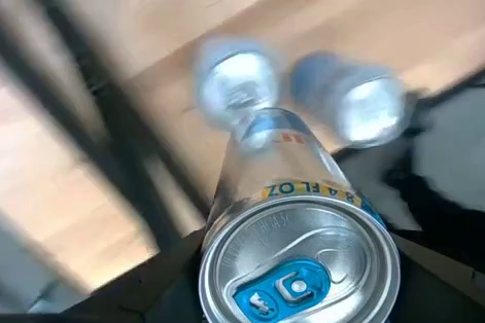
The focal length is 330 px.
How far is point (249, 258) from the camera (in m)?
0.09
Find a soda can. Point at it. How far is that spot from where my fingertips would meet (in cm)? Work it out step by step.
Where the fingertips would meet: at (288, 246), depth ≈ 11.0 cm
Soda can: at (300, 277), depth ≈ 8.7 cm
Ahead = object depth - fingertip depth = 8.7 - 11.0 = -2.3 cm
Right of the fingertips ≈ 0.1 cm
Down from the fingertips ≈ 0.4 cm
Distance = sqrt(ahead^2 + right^2 + down^2) = sqrt((-2.3)^2 + 0.1^2 + 0.4^2) = 2.3 cm
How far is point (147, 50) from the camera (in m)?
0.31
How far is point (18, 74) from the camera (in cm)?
28.9
